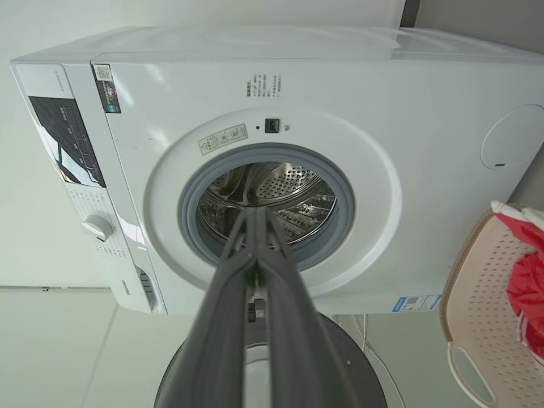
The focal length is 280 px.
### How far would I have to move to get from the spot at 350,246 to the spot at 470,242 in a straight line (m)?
~0.21 metres.

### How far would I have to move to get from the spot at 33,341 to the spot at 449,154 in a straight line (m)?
~1.93 metres.

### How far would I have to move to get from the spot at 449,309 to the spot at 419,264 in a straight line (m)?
~0.11 metres.

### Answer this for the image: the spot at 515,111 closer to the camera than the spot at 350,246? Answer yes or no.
Yes.

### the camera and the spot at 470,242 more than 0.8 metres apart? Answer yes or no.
No.

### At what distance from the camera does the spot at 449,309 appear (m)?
~0.56 metres.

